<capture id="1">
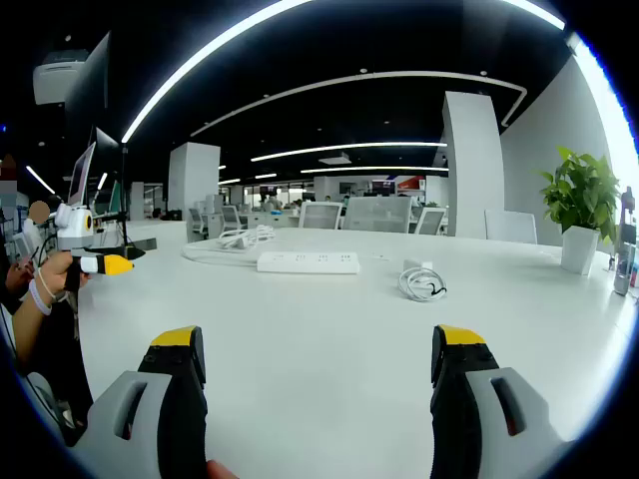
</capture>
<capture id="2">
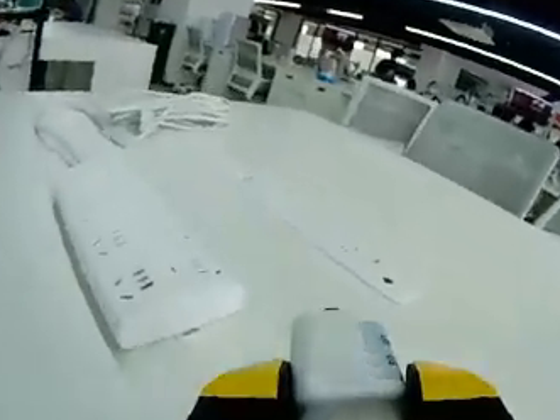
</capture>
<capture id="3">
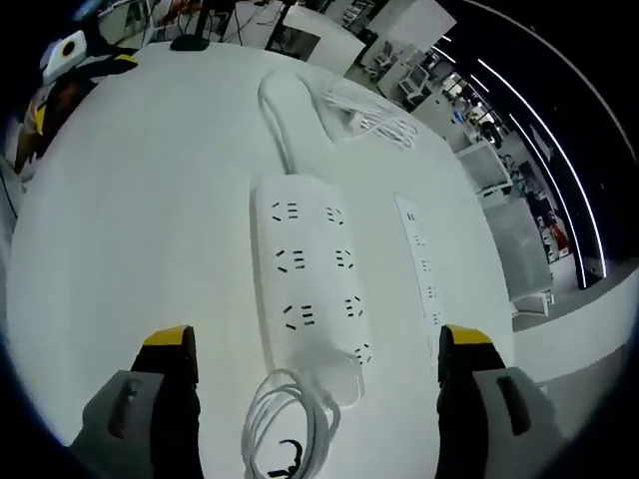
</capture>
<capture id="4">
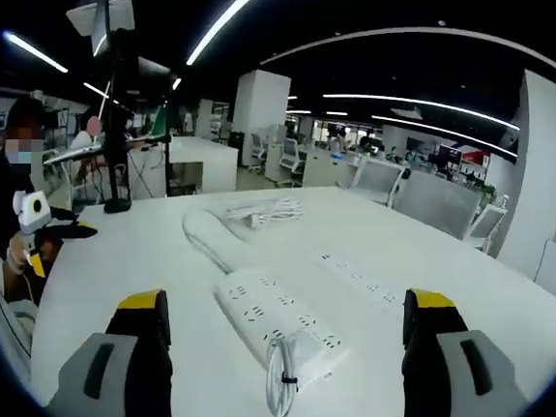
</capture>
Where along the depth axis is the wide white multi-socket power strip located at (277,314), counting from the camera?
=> Close to 9.4 inches.
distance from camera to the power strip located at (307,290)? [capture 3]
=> I'd say 6.5 inches.
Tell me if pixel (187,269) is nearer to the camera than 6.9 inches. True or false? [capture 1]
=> False.
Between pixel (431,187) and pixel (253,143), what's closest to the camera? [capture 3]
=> I'd say pixel (253,143).
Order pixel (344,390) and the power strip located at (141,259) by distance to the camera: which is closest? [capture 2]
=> The nearer one is pixel (344,390).
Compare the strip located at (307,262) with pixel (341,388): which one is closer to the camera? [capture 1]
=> It's pixel (341,388).
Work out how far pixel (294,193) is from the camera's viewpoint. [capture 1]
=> Looks like 181.1 inches.
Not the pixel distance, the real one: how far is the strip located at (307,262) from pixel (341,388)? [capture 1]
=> About 11.2 inches.
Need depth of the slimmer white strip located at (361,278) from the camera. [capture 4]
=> Close to 14.7 inches.
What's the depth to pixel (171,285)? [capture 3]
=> Roughly 5.5 inches from the viewpoint.
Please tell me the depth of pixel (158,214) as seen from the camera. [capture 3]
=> I'd say 6.0 inches.
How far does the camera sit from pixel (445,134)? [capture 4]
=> 124.3 inches or so.
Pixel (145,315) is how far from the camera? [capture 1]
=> 7.6 inches, roughly.
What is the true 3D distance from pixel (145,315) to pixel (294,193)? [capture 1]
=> Around 179.3 inches, point to point.
